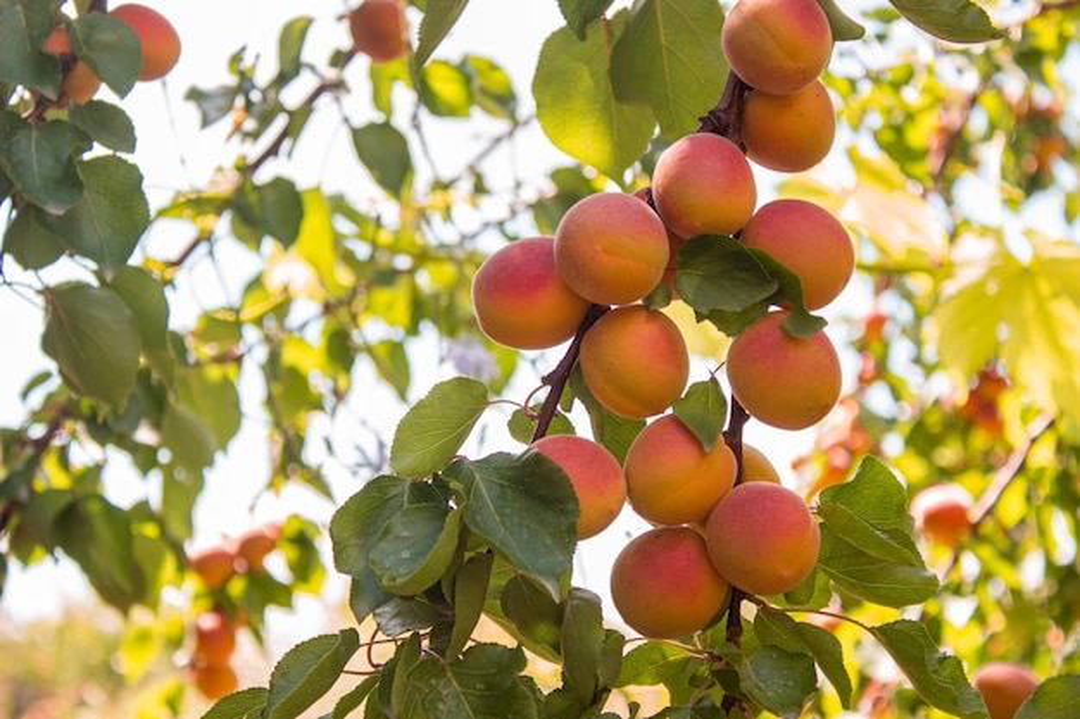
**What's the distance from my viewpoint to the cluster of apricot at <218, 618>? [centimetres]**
Roughly 159.4 centimetres.

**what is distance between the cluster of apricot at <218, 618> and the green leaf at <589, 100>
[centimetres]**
That's roughly 89.0 centimetres.

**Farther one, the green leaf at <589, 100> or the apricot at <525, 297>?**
I'd go with the green leaf.

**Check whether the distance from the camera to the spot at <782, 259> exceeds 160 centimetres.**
No.

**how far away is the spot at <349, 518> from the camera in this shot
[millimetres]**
About 658 millimetres.

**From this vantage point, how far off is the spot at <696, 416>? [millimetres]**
662 millimetres from the camera.

